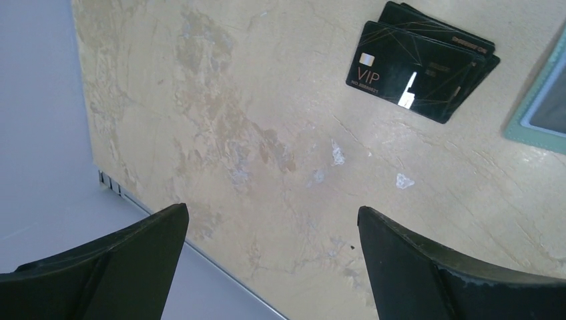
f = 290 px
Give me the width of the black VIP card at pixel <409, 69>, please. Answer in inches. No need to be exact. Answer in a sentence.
The real-world width of the black VIP card at pixel <409, 69> is close to 2 inches.
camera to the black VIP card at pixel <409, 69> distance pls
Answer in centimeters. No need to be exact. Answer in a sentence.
In this image, the depth of the black VIP card at pixel <409, 69> is roughly 23 centimeters.
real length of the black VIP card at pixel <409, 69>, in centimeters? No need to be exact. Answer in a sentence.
Based on the photo, the length of the black VIP card at pixel <409, 69> is estimated at 9 centimeters.
